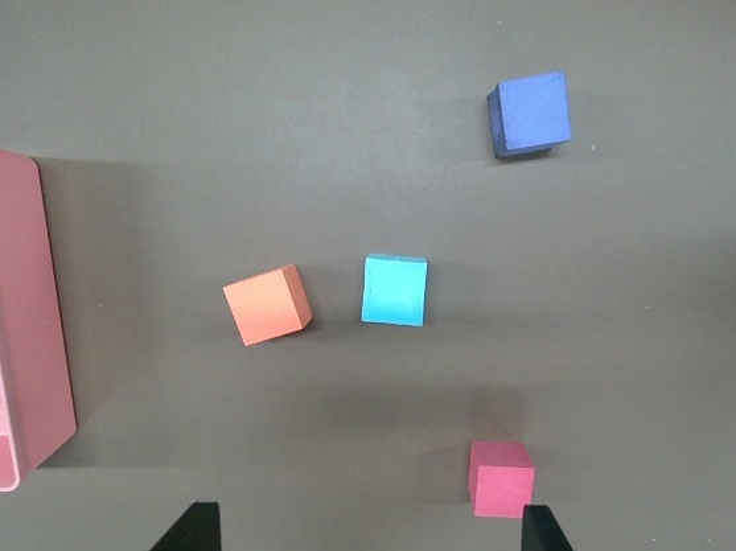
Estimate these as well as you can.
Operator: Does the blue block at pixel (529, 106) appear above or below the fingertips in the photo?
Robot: Above
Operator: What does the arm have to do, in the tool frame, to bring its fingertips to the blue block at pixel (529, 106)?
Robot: 11.9 cm to the right / 22.7 cm up / 30.7 cm forward
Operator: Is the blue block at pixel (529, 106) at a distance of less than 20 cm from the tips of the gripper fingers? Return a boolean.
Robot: False
